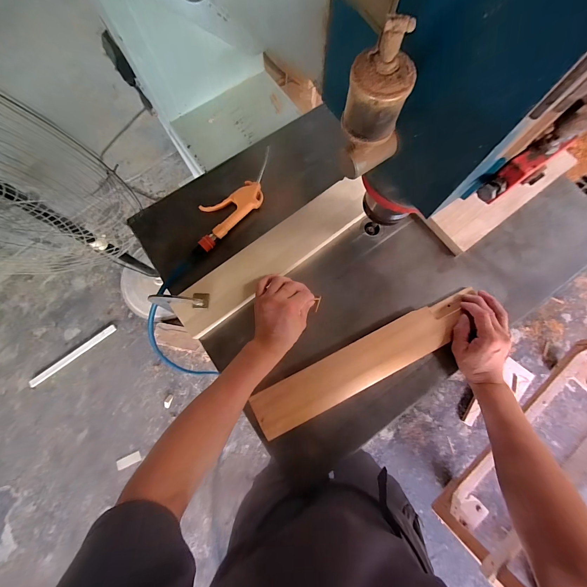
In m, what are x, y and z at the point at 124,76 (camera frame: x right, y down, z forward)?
(-0.554, -0.713, 0.910)

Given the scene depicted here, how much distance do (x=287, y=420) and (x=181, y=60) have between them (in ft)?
3.18

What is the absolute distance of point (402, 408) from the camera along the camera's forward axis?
491 mm

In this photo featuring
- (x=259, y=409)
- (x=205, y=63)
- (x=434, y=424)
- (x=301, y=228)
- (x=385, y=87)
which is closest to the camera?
(x=385, y=87)

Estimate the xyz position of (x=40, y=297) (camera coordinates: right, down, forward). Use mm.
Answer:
(-1354, 22, 1487)

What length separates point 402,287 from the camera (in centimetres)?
53.1

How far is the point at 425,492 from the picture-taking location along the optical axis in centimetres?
124.7

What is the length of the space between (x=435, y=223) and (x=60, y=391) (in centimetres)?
181.6

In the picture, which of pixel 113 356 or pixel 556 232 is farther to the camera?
pixel 113 356

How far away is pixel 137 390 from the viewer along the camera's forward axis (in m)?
1.39

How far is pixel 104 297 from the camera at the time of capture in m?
1.45

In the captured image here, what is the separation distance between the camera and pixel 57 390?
1.42 metres

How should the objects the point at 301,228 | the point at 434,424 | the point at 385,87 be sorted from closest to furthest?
the point at 385,87, the point at 301,228, the point at 434,424

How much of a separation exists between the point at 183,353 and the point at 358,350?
118.7 cm

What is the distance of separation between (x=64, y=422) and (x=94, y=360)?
12.67 inches

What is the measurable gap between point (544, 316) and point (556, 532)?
1.45 metres

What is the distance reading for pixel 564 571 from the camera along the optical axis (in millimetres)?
307

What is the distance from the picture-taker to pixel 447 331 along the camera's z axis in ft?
1.60

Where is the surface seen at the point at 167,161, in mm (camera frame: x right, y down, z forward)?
(-734, -771, 1618)

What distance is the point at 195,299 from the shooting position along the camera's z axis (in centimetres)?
49.0

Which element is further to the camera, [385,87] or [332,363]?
[332,363]

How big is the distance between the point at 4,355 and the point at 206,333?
5.135 ft

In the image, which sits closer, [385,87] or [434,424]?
[385,87]
